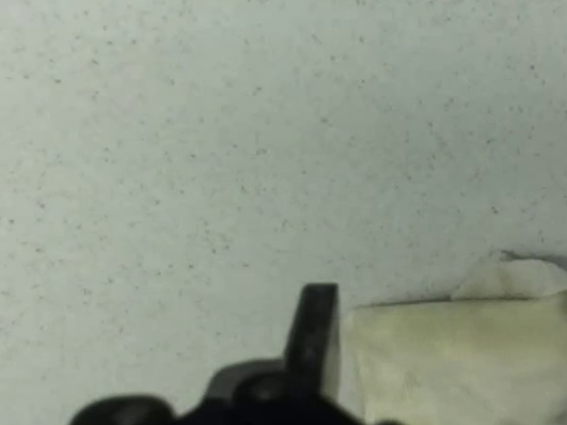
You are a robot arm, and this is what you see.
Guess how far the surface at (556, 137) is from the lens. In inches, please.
14.8 inches
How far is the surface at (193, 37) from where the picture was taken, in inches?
14.5 inches
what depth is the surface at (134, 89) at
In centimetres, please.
38.0 centimetres
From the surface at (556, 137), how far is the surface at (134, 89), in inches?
8.1 inches
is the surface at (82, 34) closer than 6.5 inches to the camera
no
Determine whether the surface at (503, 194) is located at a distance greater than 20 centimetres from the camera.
yes
